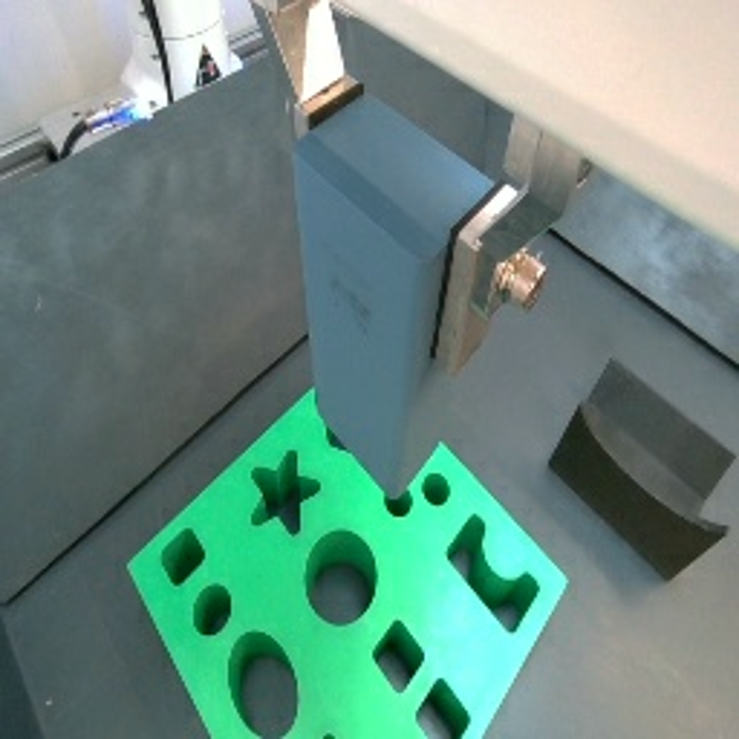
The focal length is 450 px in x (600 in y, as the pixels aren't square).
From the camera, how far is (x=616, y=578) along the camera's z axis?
0.382m

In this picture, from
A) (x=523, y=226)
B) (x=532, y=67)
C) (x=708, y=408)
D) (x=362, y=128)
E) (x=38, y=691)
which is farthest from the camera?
(x=708, y=408)

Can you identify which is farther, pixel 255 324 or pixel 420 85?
pixel 420 85

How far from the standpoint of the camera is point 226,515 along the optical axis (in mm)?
346

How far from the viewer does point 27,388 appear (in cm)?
34.3

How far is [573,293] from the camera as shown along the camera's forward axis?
1.788ft

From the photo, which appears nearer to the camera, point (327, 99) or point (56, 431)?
point (327, 99)

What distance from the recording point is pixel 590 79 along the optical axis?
63 millimetres

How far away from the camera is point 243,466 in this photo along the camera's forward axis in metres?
0.366

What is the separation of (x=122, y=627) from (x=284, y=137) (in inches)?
13.90

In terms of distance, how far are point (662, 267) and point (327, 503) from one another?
1.454ft

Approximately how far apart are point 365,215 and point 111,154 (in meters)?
0.314

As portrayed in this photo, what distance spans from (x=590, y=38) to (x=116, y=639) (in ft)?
1.348

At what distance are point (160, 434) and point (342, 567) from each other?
0.190m

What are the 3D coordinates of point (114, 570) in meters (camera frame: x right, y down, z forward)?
(-0.206, 0.124, 0.375)

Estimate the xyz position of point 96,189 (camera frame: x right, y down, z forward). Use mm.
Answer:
(-203, -106, 344)

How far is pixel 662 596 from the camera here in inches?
14.77

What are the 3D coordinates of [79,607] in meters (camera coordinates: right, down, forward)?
(-0.226, 0.142, 0.360)

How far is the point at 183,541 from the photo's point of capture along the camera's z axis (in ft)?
1.134

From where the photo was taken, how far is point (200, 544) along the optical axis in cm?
35.7

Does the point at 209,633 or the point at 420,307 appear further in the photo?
the point at 209,633

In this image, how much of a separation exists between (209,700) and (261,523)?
0.340ft

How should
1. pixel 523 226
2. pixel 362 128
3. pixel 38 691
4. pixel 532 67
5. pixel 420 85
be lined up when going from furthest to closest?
pixel 420 85 > pixel 38 691 > pixel 362 128 > pixel 523 226 > pixel 532 67
